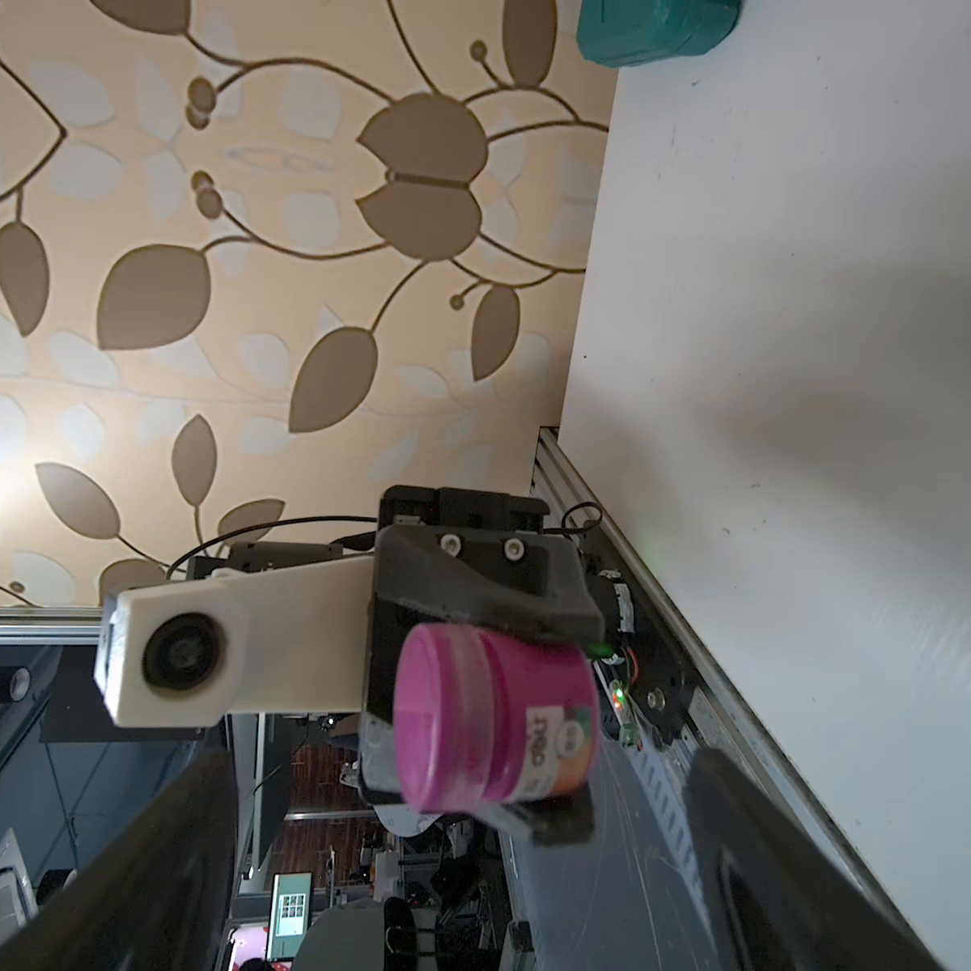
1. To drag the wallpaper away from the magenta paint jar, should I pull it rightward in the picture? Return JSON.
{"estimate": "no"}
2. A list sorted from nearest to farthest from the camera puts the wallpaper before the lid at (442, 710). Is that order correct or wrong? Return JSON.
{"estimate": "wrong"}
3. If the wallpaper were packed so it is in the same image column as the lid, would that mean pushing it left? Return JSON.
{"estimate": "no"}
4. With y measured upward from the image's bottom edge, which of the lid or the wallpaper comes first when sorting by y ascending? Return JSON.
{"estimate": "the lid"}
